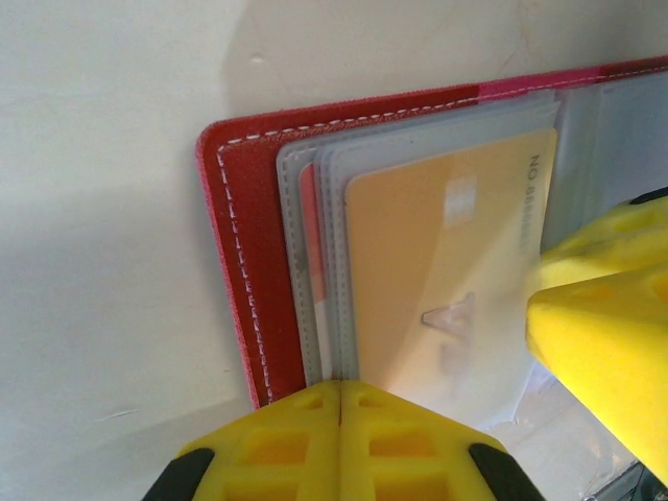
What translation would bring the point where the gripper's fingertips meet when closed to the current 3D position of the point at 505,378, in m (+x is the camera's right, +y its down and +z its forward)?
(0.051, 0.005, 0.032)

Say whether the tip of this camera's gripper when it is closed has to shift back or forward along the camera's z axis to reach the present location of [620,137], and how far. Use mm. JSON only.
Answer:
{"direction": "forward", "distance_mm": 25}

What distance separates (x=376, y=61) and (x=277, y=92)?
0.02m

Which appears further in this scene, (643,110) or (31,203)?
(643,110)

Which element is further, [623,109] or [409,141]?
[623,109]

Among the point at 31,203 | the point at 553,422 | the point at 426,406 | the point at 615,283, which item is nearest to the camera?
the point at 31,203

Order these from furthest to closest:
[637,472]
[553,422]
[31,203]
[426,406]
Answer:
[637,472], [553,422], [426,406], [31,203]

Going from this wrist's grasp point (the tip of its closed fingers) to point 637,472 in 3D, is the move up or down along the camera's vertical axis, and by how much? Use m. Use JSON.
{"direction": "down", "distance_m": 0.110}

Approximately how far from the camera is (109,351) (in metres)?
0.07

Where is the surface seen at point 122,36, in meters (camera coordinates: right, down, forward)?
(-0.030, -0.030, 0.058)

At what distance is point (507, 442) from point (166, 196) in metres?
0.16

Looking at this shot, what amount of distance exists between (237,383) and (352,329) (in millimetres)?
28

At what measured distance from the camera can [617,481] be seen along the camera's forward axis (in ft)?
0.82

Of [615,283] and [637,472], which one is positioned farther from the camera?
[637,472]

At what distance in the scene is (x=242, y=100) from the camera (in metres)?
0.07

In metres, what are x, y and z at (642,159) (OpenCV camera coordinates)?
(0.098, -0.029, 0.129)

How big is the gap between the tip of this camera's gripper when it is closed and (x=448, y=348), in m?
0.03

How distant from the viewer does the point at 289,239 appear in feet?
0.25

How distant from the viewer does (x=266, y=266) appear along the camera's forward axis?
0.08 m

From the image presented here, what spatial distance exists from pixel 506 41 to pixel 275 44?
0.181ft

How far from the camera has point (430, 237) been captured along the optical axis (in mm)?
88

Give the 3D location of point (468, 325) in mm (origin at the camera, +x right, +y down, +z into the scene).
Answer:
(34, 19, 106)

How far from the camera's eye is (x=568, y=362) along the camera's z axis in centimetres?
8.3

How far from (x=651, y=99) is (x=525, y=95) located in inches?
2.21

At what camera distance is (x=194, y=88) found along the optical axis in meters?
0.07

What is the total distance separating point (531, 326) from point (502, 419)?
0.207 feet

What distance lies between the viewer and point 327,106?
0.245 feet
